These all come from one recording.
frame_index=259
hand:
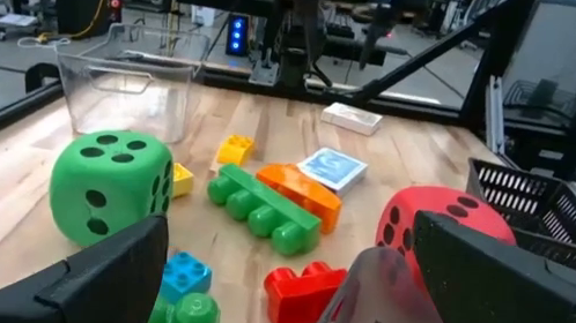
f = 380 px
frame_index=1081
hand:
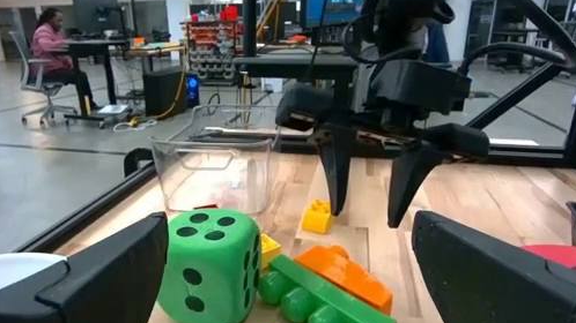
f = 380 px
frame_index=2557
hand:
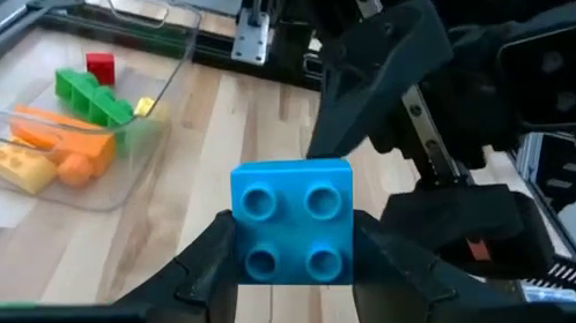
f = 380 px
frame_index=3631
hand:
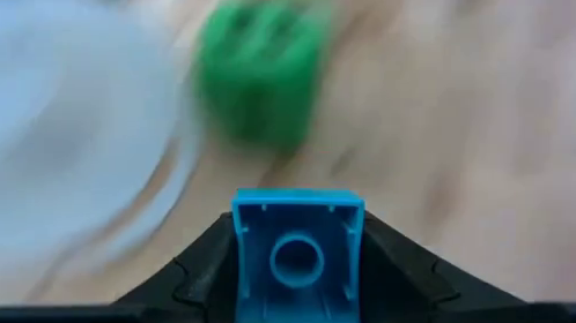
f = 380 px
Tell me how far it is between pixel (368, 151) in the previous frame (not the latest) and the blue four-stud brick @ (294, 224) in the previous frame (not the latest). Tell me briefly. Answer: About 426 mm, straight-line.
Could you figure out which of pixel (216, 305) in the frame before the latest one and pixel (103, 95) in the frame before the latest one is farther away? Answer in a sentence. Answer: Pixel (103, 95) in the frame before the latest one lies farther out.
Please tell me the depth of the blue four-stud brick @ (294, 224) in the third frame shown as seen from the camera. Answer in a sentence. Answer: It's about 94 mm away.
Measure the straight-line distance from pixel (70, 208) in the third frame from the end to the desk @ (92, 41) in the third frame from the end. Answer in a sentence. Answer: It's about 1984 mm.
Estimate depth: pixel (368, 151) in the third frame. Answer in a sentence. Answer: It's roughly 506 mm from the lens.
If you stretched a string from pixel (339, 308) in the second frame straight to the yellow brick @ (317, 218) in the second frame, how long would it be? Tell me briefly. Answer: approx 181 mm
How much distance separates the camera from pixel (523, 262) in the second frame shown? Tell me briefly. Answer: Approximately 76 mm.
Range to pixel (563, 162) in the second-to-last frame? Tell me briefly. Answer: 670 mm or so.
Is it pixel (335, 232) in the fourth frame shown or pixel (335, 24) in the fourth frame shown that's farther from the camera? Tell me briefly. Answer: Pixel (335, 24) in the fourth frame shown.
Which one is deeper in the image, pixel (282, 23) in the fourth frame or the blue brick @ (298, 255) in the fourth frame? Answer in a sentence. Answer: Pixel (282, 23) in the fourth frame, it's more distant.
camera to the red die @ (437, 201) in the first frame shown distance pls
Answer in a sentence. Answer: That's 318 mm.
